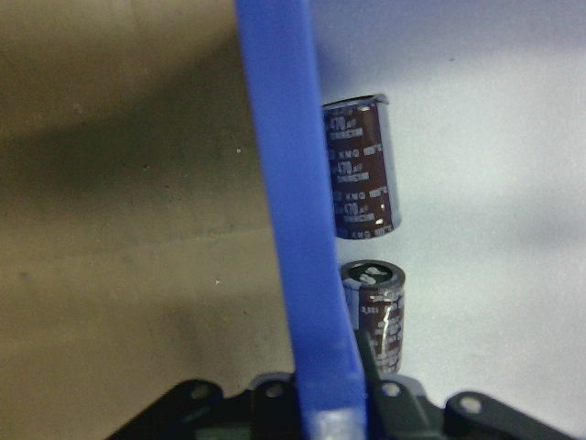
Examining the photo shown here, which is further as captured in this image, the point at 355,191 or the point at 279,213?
the point at 355,191

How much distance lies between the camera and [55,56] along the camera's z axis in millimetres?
197

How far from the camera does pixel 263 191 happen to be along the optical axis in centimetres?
22.0

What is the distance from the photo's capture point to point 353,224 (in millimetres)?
191

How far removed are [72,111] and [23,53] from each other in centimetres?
3.2

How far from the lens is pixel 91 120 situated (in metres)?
0.206

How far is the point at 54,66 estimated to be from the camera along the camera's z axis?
0.199 meters

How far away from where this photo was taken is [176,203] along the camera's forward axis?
22.1 cm

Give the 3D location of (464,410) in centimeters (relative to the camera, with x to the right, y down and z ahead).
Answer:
(4.2, 4.8, 10.6)

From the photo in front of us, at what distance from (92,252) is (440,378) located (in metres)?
0.215

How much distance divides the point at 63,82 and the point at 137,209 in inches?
2.72

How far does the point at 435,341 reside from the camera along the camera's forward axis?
25.0cm

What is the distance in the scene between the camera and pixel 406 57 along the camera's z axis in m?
0.201

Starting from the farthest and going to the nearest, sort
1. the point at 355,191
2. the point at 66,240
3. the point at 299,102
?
the point at 66,240
the point at 355,191
the point at 299,102

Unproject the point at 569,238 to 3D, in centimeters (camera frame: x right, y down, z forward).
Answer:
(15.0, 1.0, 23.3)

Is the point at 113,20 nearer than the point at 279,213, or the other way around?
the point at 279,213

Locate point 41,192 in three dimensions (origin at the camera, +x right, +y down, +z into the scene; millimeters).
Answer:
(-130, -14, 216)

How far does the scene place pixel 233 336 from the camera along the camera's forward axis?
0.246 metres

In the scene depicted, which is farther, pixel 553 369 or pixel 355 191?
pixel 553 369

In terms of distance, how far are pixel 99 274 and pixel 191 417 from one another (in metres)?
0.154

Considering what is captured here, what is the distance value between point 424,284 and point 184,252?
13.4 cm

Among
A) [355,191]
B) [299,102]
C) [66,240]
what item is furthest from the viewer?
[66,240]

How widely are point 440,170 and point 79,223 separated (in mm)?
190
